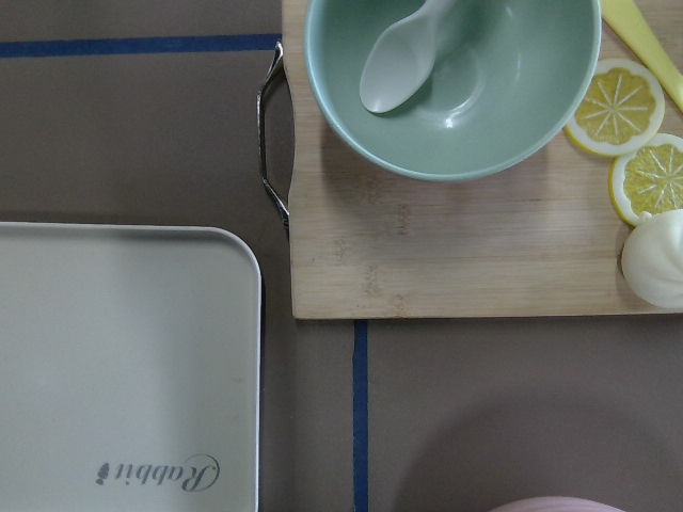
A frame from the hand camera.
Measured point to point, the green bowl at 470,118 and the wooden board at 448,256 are 0.085 metres apart.
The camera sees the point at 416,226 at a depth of 0.312 metres.
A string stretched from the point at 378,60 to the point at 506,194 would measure 0.114 metres.
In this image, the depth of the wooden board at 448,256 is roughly 0.313 metres.
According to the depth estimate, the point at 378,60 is 0.273 metres from the camera.
